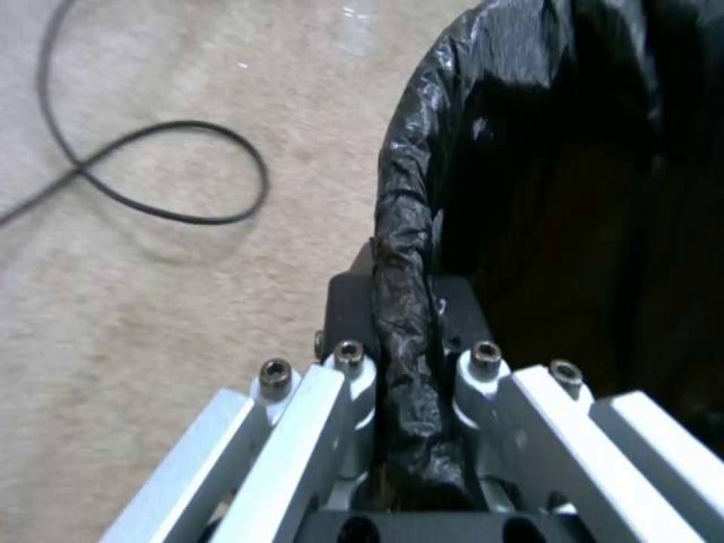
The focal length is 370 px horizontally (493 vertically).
Query: The spot at pixel column 271, row 376: more than 60 millimeters from the lens or not?
(A) Yes
(B) No
Result: (A) Yes
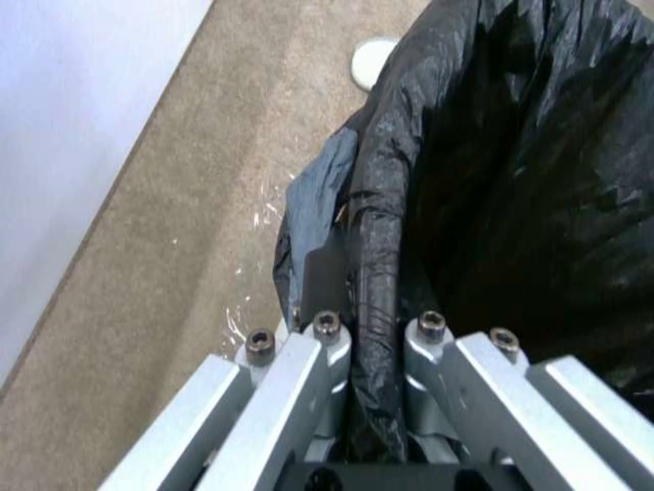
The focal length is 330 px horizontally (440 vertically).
Query: The spot at pixel column 42, row 296: more than 600 millimeters from the lens or not?
(A) Yes
(B) No
Result: (B) No
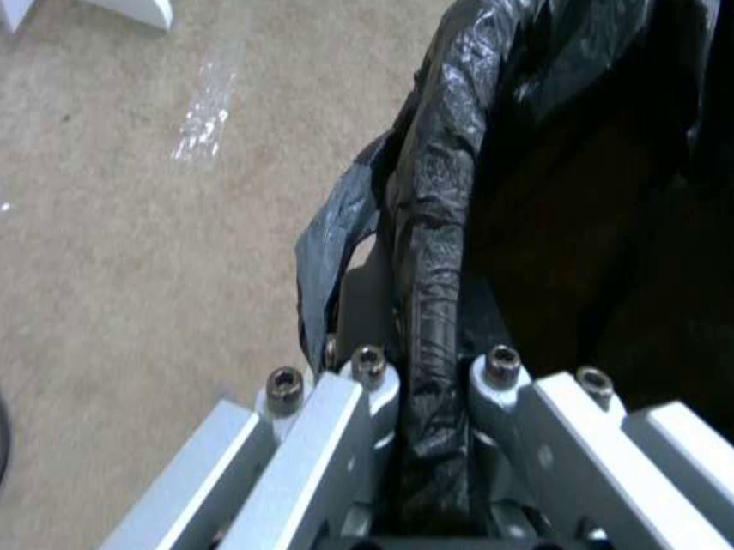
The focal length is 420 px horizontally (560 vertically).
Query: The spot at pixel column 317, row 303: more than 70 millimeters from the lens or not?
(A) No
(B) Yes
Result: (B) Yes
